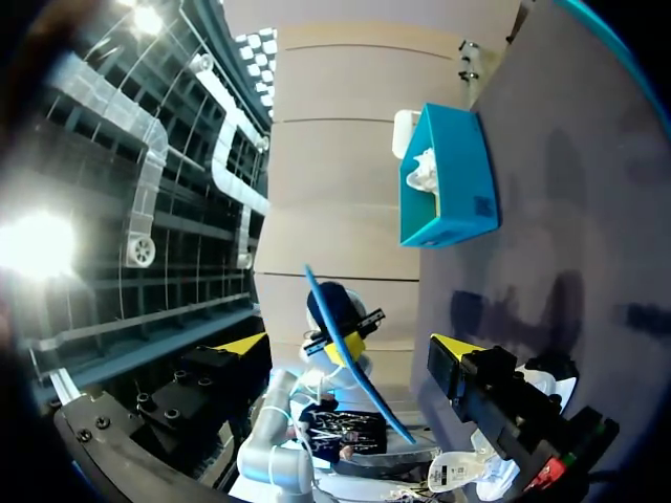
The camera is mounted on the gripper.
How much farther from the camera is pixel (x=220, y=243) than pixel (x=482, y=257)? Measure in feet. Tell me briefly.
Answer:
Close to 15.7 ft.
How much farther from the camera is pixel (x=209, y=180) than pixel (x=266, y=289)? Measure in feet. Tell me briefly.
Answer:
Close to 8.1 ft.
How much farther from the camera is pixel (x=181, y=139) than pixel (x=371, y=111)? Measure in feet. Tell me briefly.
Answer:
Close to 4.5 ft.
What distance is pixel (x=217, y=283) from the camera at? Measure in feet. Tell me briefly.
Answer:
I'd estimate 17.3 ft.
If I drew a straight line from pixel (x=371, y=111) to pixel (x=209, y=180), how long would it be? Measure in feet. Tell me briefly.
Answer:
~14.5 ft
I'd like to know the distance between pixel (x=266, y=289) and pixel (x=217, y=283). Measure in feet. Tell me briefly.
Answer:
My estimate is 15.1 ft.
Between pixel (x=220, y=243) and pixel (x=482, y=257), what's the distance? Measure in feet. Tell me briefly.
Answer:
I get 20.1 ft.
